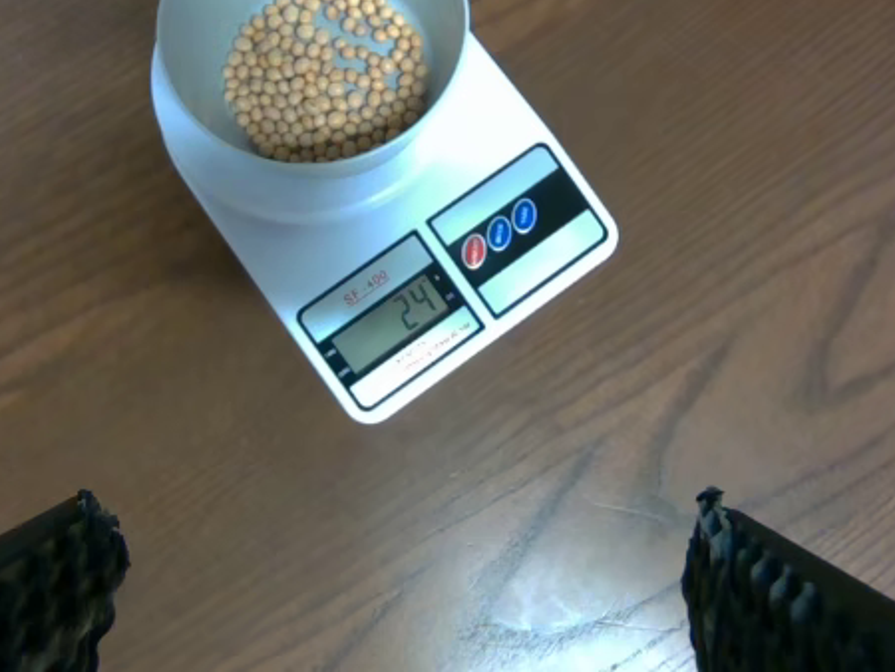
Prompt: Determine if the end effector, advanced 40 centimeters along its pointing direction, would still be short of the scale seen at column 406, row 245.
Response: No

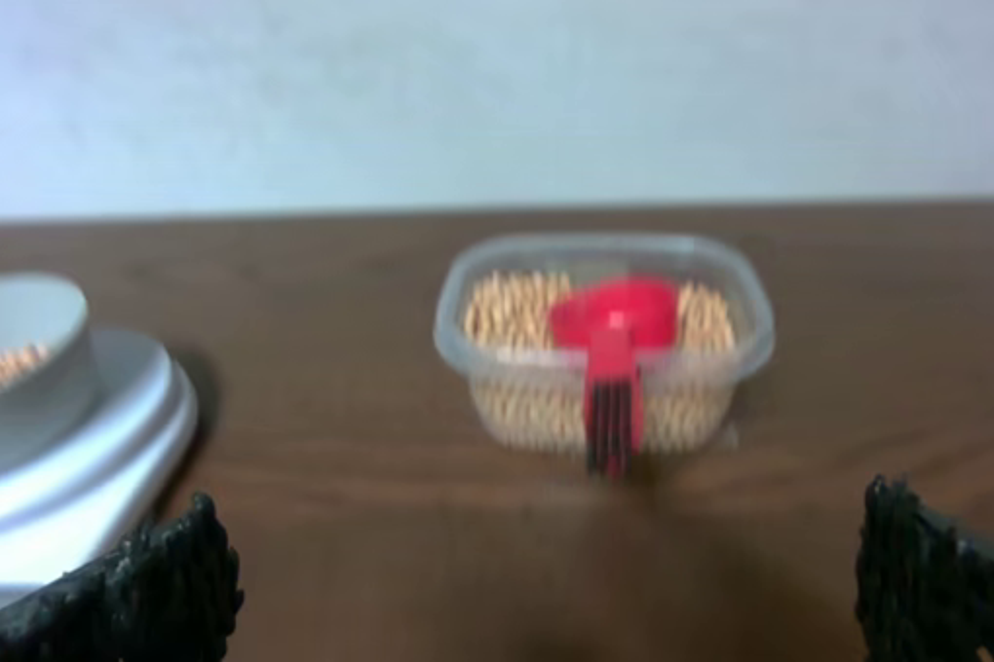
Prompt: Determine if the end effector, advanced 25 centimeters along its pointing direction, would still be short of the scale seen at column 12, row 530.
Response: No

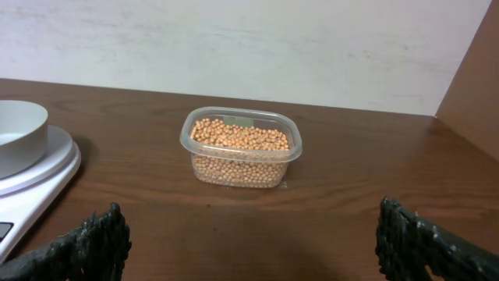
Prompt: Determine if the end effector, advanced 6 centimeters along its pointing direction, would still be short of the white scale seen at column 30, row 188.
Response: Yes

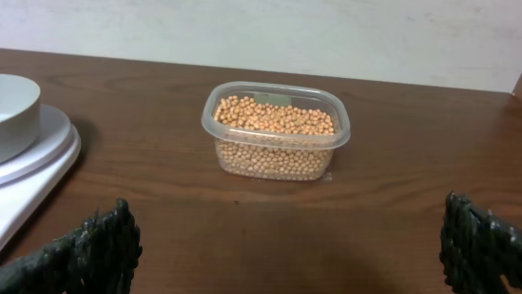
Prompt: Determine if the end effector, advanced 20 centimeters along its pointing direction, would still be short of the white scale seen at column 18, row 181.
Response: No

